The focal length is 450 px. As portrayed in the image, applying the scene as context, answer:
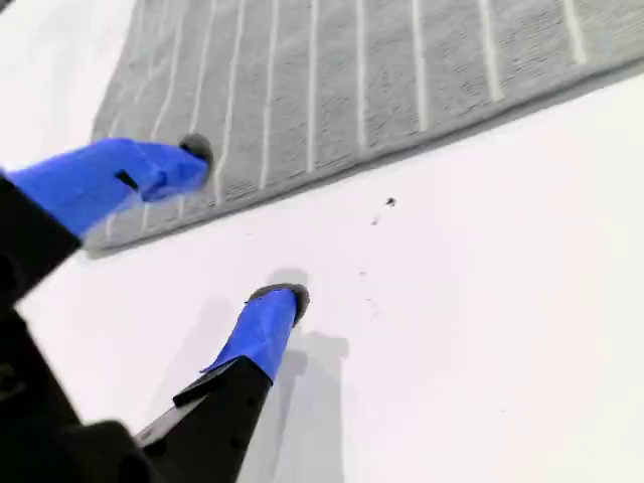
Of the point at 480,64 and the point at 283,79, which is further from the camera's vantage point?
the point at 283,79

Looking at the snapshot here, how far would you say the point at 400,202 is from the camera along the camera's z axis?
146mm

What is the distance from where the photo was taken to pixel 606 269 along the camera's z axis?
10.8 centimetres

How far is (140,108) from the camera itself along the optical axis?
264mm

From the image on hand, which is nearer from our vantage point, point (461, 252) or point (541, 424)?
point (541, 424)

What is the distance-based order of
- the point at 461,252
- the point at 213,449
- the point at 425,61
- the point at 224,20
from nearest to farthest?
the point at 213,449 → the point at 461,252 → the point at 425,61 → the point at 224,20

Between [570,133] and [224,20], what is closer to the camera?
[570,133]

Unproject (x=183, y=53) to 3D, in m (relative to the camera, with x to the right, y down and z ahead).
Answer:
(-0.079, -0.105, 0.255)

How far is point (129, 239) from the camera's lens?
0.218m

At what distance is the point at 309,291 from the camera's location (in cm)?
15.3

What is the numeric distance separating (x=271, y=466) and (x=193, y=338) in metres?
0.059

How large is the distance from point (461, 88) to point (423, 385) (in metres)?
0.093

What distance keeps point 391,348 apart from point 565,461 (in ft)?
0.159

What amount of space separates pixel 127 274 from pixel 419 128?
0.149 meters

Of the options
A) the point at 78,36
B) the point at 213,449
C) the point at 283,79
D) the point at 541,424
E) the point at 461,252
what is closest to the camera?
the point at 213,449

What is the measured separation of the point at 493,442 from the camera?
108 millimetres

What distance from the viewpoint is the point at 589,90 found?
12.5 centimetres

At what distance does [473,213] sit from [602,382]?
53 millimetres

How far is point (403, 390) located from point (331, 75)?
124 millimetres

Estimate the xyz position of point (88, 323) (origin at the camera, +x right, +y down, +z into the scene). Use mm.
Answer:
(-112, 39, 216)

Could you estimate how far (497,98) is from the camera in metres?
0.138

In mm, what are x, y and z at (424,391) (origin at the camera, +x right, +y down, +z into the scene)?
(26, 40, 121)

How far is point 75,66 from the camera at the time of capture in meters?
0.347
